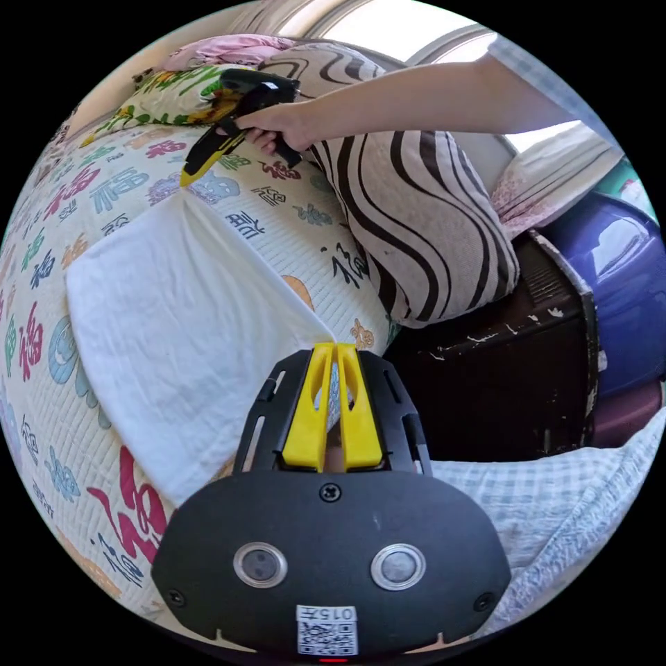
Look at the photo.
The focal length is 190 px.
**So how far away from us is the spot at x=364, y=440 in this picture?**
It's 66 millimetres away.

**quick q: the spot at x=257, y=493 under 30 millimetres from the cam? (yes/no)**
no

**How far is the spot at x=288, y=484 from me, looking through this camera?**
Approximately 46 millimetres.

